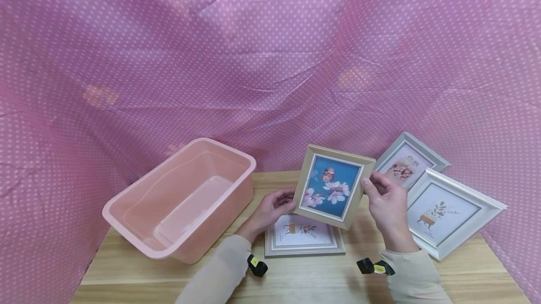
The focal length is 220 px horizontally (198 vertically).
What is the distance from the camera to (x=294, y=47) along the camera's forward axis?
0.439m

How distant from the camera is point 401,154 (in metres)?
0.612

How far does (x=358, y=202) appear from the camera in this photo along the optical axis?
477mm

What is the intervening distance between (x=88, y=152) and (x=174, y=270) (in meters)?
0.423

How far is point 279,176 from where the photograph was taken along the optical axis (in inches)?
29.64

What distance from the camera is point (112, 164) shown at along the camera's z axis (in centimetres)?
68.5

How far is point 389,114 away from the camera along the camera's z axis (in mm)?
587

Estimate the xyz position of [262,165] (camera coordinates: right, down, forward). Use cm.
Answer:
(-2.6, 5.0, 74.3)

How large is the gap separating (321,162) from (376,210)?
154 millimetres

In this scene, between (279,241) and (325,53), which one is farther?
(279,241)

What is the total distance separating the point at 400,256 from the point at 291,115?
0.402 metres

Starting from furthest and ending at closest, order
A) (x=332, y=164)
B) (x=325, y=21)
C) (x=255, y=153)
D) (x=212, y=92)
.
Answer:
(x=255, y=153) > (x=212, y=92) > (x=332, y=164) > (x=325, y=21)

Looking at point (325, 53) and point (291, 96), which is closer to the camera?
point (325, 53)

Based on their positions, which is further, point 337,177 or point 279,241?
point 279,241

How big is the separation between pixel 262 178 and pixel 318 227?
0.812 feet

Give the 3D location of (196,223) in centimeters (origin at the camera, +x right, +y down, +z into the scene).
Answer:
(-15.6, 16.7, 46.1)

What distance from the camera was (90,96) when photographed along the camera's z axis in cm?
51.9

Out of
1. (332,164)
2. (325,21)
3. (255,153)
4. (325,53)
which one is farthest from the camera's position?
(255,153)

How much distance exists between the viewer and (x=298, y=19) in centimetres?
40.5

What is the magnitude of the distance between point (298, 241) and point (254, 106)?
0.401 m

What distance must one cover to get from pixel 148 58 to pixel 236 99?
205mm

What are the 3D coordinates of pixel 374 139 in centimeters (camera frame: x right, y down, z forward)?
(31.4, -4.0, 65.8)

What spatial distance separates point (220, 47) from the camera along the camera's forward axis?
43.7cm
